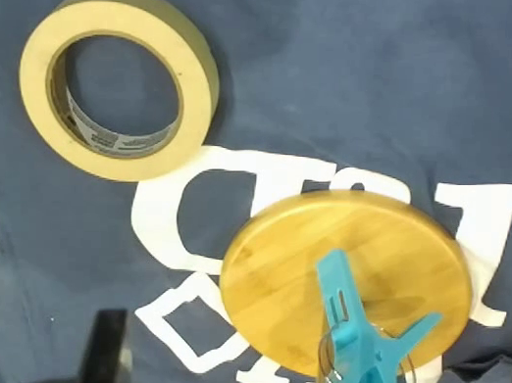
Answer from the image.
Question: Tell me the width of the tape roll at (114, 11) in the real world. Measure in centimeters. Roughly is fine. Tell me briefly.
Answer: For the tape roll at (114, 11), the width is 11 cm.

